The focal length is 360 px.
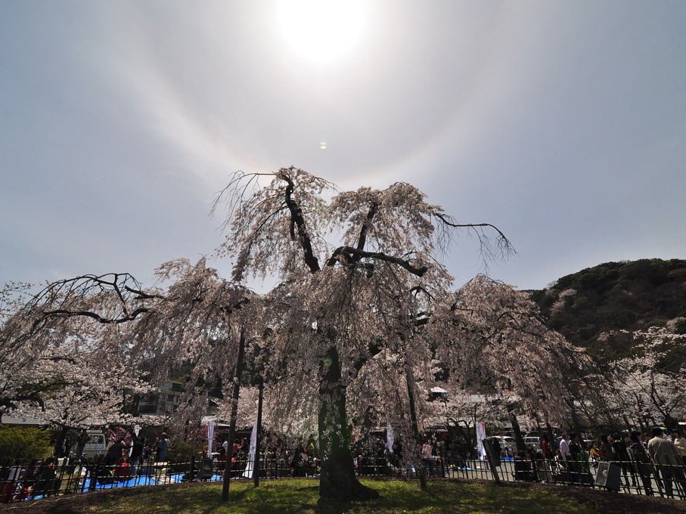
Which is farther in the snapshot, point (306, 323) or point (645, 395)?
point (645, 395)

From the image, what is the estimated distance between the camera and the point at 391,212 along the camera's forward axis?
13190 mm

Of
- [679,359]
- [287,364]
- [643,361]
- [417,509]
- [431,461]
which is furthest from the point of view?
[679,359]

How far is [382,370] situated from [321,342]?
3292 millimetres

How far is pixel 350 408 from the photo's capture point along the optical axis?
1366 centimetres

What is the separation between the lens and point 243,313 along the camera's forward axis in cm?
1117

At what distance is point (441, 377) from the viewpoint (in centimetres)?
3445

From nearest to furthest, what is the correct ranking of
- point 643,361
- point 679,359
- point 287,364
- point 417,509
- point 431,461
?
point 417,509 < point 287,364 < point 431,461 < point 643,361 < point 679,359

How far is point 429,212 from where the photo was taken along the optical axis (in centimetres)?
1242

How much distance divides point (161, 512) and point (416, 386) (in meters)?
8.85

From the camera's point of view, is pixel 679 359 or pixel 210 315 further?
pixel 679 359

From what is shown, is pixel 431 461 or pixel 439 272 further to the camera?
pixel 431 461

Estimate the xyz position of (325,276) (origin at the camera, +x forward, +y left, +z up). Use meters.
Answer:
(10.70, 0.53, -0.58)

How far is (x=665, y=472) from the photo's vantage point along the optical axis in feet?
34.6

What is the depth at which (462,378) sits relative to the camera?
1210 cm

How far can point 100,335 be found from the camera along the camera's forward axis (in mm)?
10759

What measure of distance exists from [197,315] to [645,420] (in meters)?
39.9

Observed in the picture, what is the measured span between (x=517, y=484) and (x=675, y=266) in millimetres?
82210

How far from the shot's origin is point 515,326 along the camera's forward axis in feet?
39.1

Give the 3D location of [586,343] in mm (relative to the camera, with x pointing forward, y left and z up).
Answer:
(53450, -34724, -12423)

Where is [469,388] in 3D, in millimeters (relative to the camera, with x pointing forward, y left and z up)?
(22489, -7659, -8059)

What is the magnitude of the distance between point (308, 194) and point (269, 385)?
746 cm

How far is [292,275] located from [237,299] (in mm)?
1864
